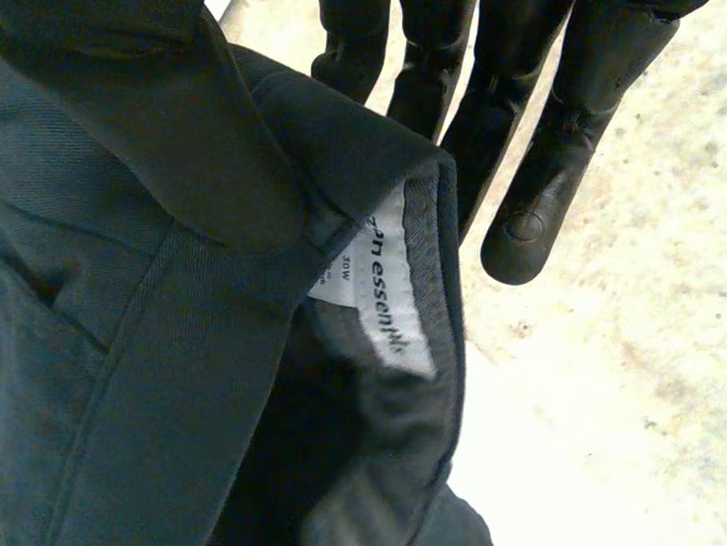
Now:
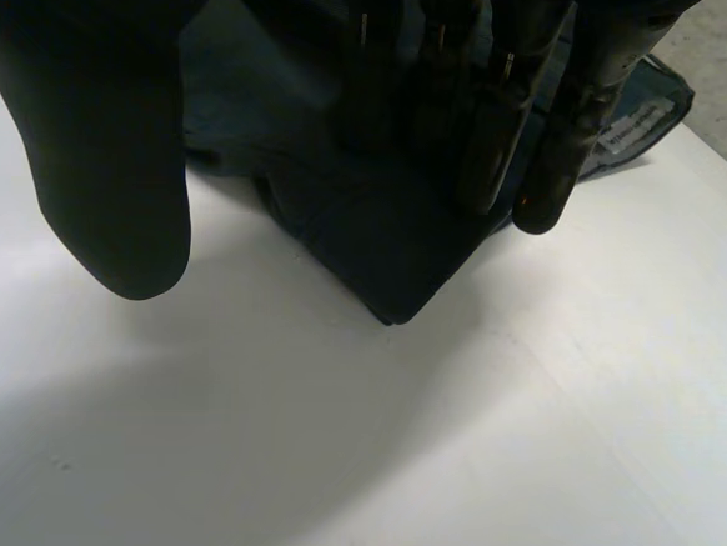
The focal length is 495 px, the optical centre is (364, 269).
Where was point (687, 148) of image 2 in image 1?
[479, 376]
